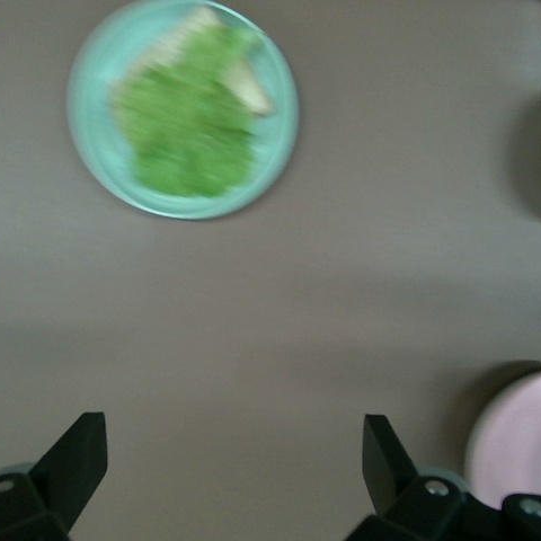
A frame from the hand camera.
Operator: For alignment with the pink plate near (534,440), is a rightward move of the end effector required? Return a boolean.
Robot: True
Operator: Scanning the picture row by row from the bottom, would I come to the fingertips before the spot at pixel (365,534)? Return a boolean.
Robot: False
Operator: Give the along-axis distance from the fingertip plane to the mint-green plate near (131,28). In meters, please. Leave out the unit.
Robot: 0.259
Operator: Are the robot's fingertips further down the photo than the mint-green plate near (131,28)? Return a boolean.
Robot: True
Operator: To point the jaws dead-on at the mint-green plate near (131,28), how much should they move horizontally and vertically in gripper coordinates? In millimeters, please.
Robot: 110 left; 268 up
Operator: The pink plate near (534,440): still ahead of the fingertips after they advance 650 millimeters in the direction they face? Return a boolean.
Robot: False
